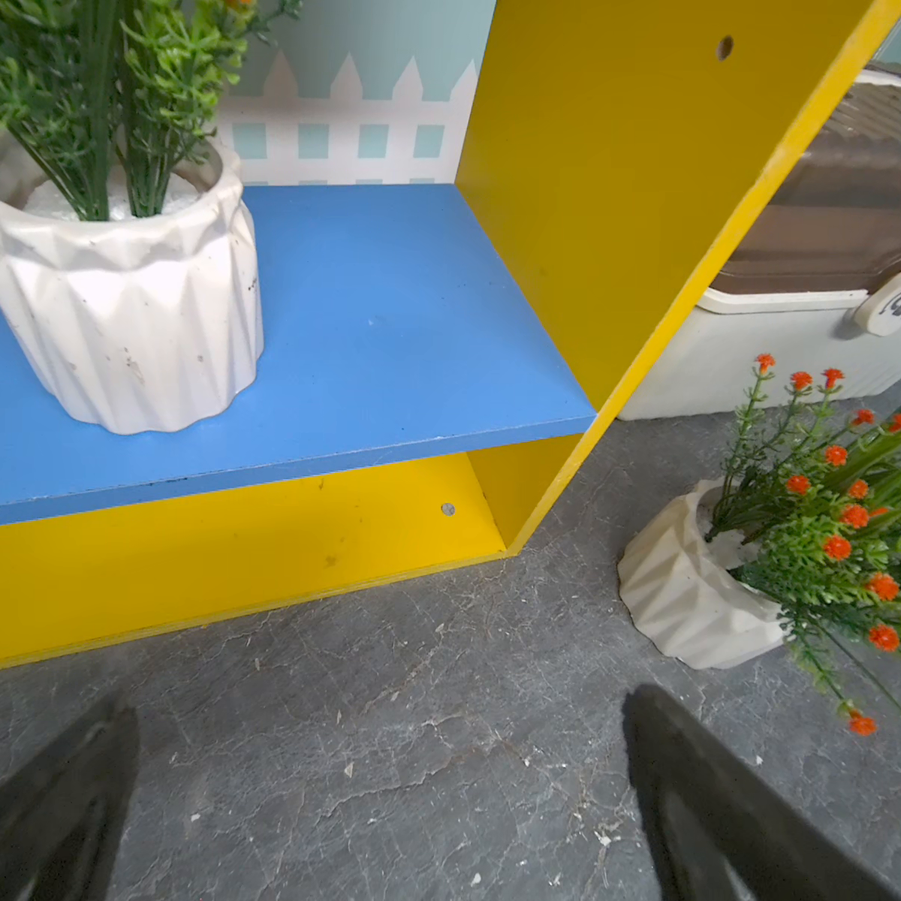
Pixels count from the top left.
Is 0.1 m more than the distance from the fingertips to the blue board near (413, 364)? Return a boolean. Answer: false
